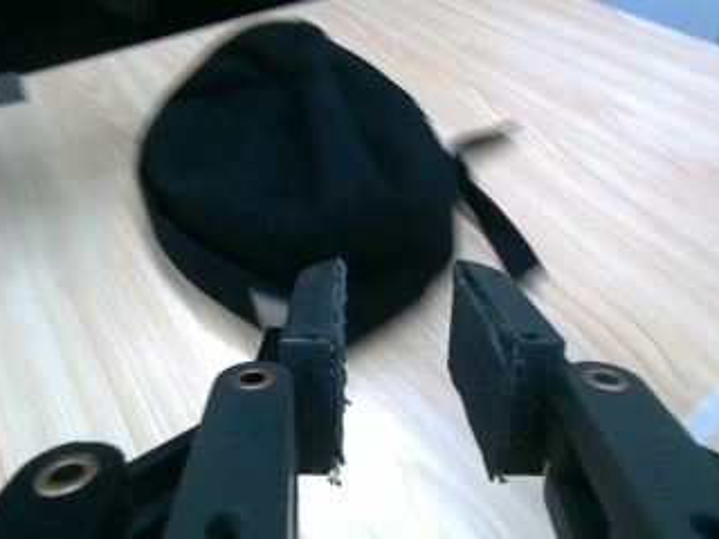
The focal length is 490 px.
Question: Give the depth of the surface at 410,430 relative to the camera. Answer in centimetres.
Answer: That's 19.3 centimetres.

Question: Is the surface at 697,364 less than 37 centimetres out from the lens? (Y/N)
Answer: Y

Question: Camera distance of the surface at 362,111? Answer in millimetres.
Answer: The surface at 362,111 sits about 237 millimetres away.

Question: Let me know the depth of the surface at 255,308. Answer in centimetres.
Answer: Looks like 21.2 centimetres.

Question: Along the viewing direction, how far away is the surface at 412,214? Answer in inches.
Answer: Its depth is about 8.0 inches.

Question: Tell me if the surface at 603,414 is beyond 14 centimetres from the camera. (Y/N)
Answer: N

